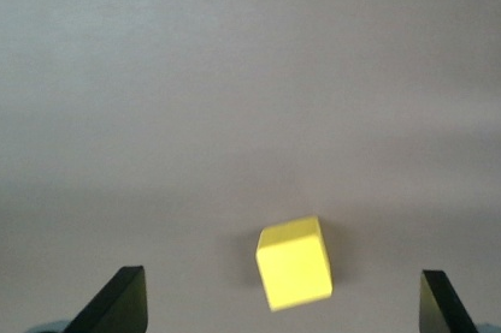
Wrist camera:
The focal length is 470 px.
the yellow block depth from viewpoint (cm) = 35.7
